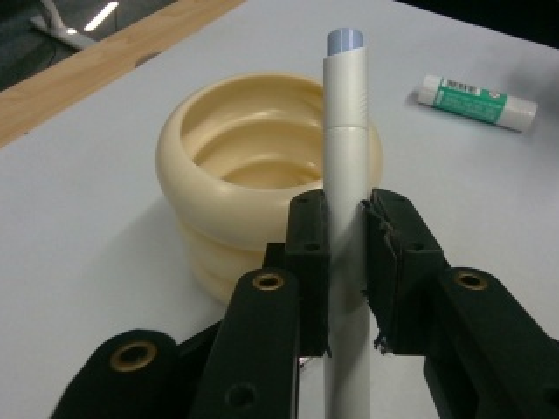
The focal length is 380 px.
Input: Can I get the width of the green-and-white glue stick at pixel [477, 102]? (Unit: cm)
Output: Somewhere near 2.4 centimetres.
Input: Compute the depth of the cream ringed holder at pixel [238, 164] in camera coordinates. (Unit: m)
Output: Roughly 0.234 metres.
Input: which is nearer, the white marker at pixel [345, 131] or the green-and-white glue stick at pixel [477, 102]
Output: The nearer one is the white marker.
